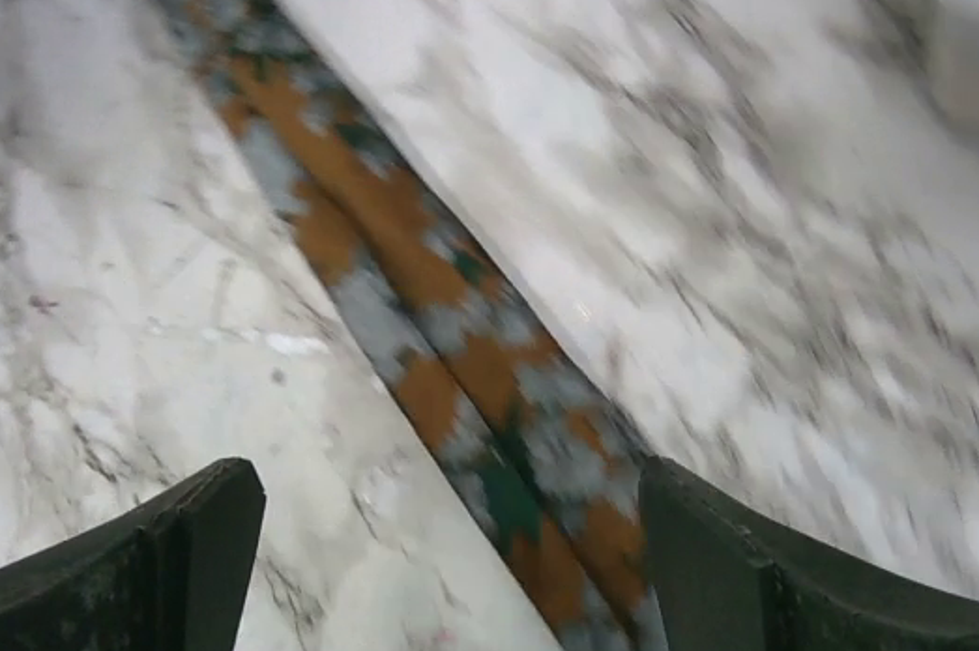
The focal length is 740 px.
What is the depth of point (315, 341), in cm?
25.8
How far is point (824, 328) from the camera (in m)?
0.214
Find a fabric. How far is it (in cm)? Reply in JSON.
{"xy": [528, 442], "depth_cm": 21.8}
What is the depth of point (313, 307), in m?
0.261
